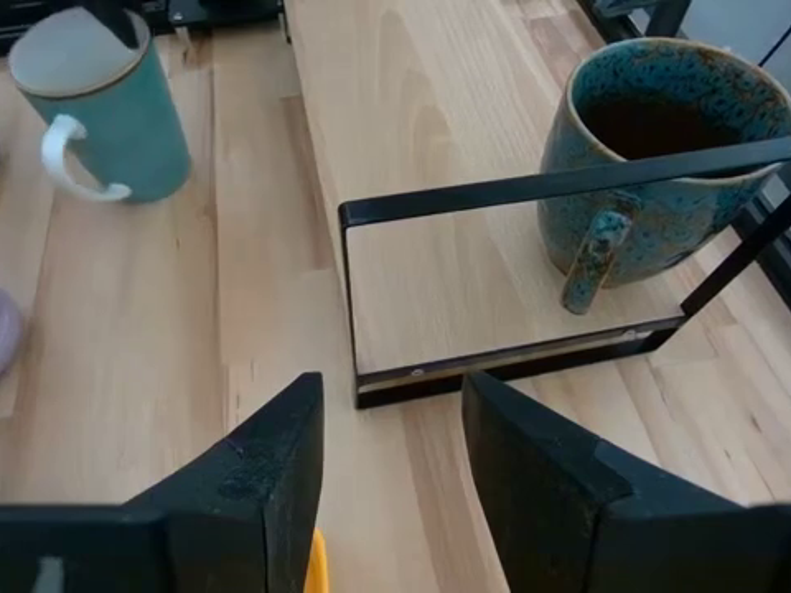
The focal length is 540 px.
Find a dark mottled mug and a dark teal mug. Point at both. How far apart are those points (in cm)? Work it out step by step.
Dark mottled mug: pixel (622, 233), depth ≈ 22.4 cm
Dark teal mug: pixel (91, 81), depth ≈ 36.9 cm
Offset across the image ≈ 31.8 cm
Depth offset = 36.9 − 22.4 = 14.5 cm
Distance = √(offset across the image² + depth offset²) = √(31.8² + 14.5²) = 34.9 cm
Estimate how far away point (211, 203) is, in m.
0.44
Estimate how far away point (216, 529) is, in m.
0.04
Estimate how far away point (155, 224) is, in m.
0.43
